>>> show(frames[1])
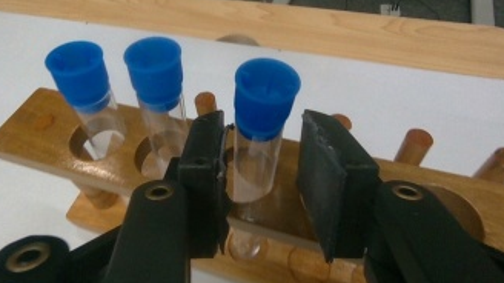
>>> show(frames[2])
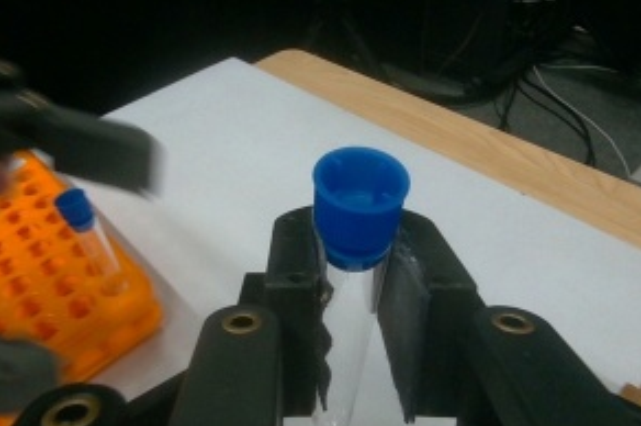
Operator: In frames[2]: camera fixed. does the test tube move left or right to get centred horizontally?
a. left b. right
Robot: b.
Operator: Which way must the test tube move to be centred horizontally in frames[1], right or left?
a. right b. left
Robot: a.
